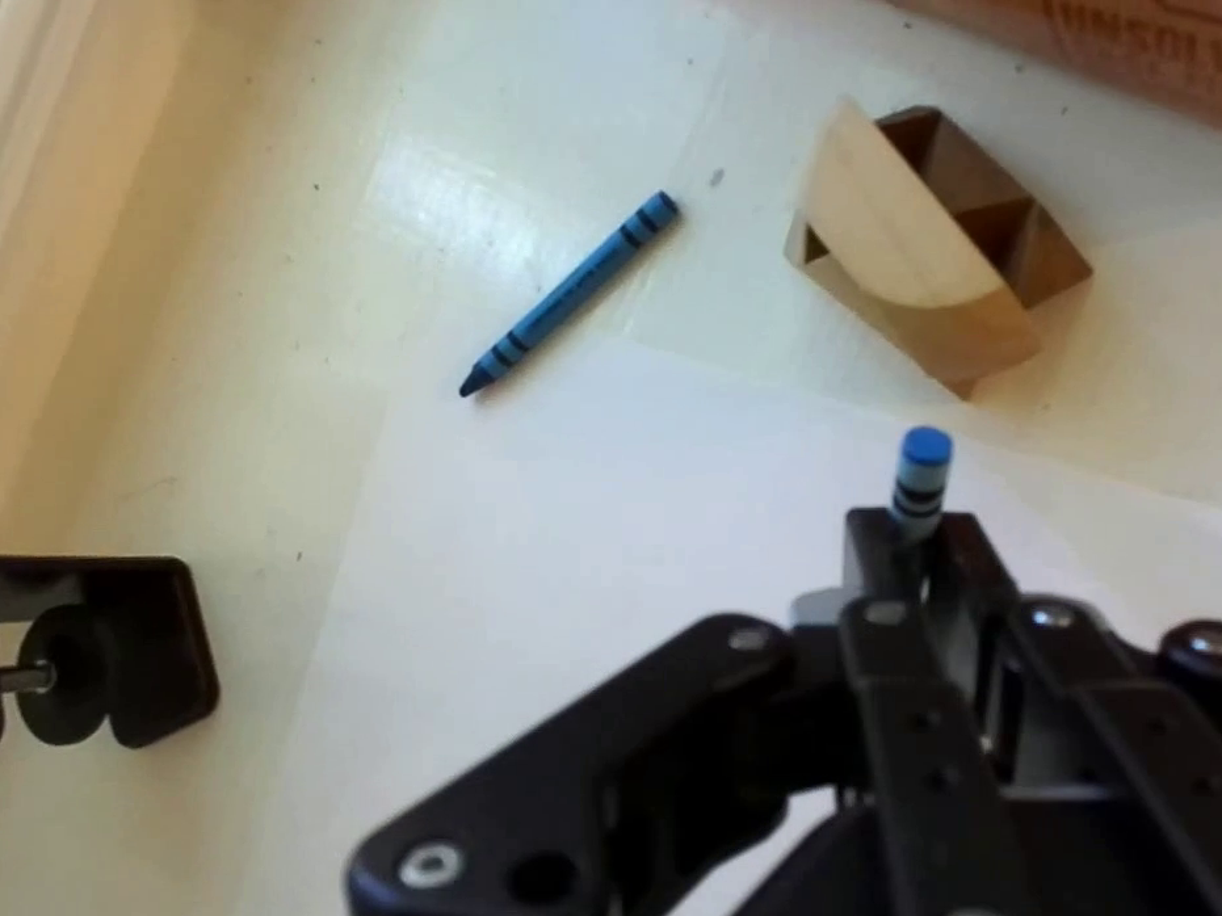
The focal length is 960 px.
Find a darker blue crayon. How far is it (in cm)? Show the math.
Location: (570, 294)
Edges: (463, 396), (671, 199)
Span in the image = √((671 - 463)² + (396 - 199)²) = 286 px
Actual span ≈ 8.5 cm
Distance = focal length × actual span / span in the image = 960 × 8.5 / 286 = 28.5 cm
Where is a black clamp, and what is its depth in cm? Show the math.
Location: (169, 642)
Edges: (18, 557), (55, 746)
Span in the image = √((55 - 18)² + (746 - 557)²) = 193 px
Actual span ≈ 6.1 cm
Distance = focal length × actual span / span in the image = 960 × 6.1 / 193 = 30.3 cm
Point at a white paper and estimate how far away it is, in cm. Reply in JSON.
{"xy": [544, 550], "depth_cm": 27.7}
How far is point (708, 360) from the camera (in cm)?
26.3
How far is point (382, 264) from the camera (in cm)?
31.1
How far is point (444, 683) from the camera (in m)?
0.287
